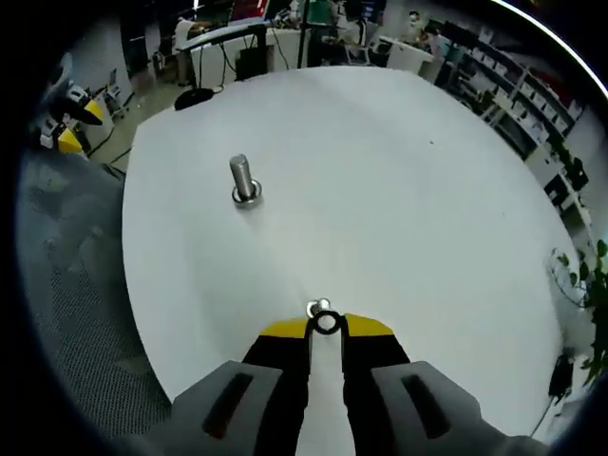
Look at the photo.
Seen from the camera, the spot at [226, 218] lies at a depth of 0.224 meters.
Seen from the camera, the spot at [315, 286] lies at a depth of 0.197 meters.
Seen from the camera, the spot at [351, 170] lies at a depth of 0.283 meters.
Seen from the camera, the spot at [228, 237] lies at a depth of 0.213 meters.
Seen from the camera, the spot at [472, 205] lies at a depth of 0.285 meters.
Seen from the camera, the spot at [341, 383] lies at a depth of 0.150 meters.
